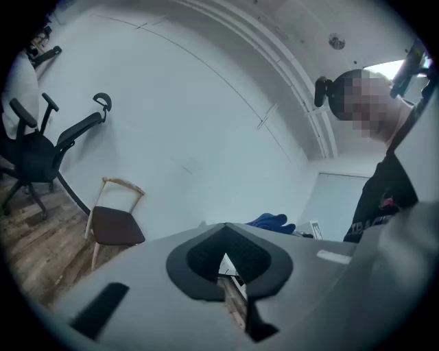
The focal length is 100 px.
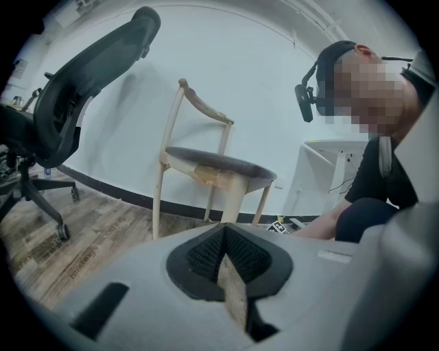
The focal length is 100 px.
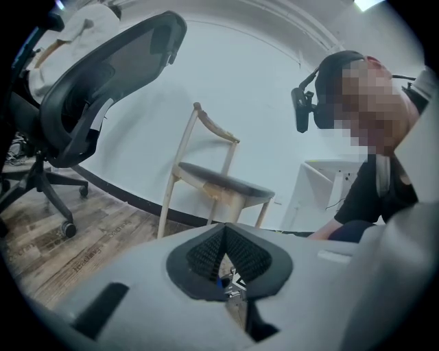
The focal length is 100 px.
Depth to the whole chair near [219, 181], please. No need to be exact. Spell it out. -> two hundred thirty-five millimetres
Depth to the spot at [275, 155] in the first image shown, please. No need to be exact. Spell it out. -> one thousand four hundred twenty-five millimetres
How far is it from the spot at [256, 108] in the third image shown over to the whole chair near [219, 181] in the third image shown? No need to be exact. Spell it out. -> seven hundred seventy-four millimetres
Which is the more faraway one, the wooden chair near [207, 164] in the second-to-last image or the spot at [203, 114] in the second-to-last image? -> the spot at [203, 114] in the second-to-last image
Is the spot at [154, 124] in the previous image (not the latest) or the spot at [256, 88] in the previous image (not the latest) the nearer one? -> the spot at [154, 124] in the previous image (not the latest)
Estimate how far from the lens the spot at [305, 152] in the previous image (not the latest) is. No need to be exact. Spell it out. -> seven hundred seventy-seven millimetres
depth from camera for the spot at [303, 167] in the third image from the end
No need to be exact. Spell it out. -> one thousand eight hundred twelve millimetres
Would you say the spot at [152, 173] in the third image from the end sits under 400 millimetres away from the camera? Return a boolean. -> false
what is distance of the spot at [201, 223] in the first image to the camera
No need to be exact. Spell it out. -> one thousand eighty millimetres
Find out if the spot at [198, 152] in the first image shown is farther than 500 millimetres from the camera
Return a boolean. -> true
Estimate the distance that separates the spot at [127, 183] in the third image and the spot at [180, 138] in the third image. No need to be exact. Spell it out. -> four hundred ninety-six millimetres
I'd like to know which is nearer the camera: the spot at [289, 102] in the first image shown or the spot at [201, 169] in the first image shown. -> the spot at [201, 169] in the first image shown
